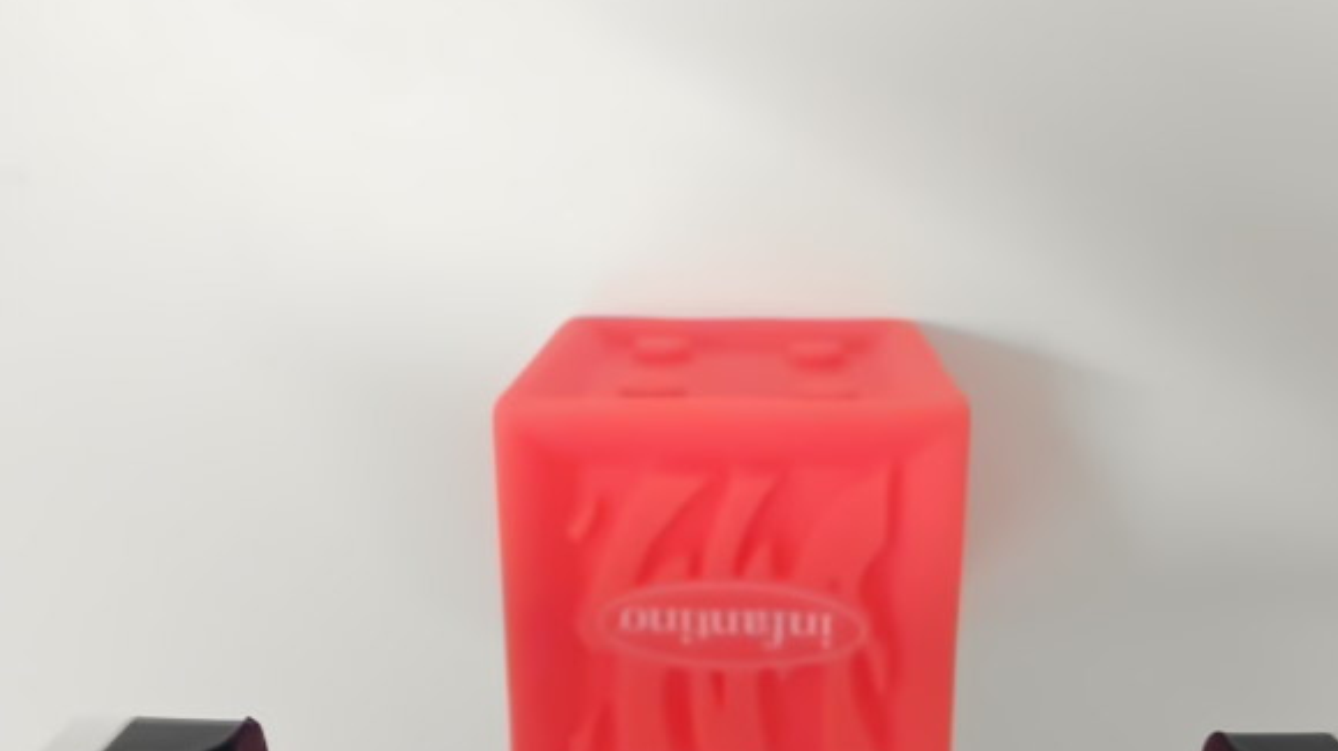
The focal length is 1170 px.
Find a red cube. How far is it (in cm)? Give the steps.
Position in the image: (731, 497)
Edges: (504, 567), (960, 567)
Size in the image = 960 - 504 = 456 px
Physical size: about 5.3 cm
Depth = focal length * physical size / size in the image = 1170 * 5.3 / 456 = 13.6 cm
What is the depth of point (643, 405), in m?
0.132
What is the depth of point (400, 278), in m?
0.175
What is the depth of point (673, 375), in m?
0.144
